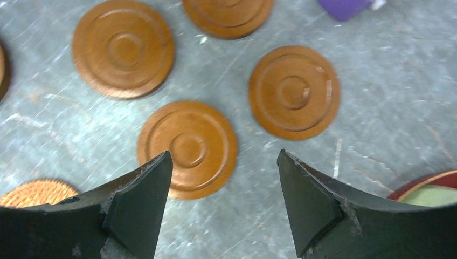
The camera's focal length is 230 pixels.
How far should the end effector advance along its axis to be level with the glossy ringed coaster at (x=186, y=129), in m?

~0.083 m

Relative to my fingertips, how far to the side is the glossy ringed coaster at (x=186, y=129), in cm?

4.4 cm left

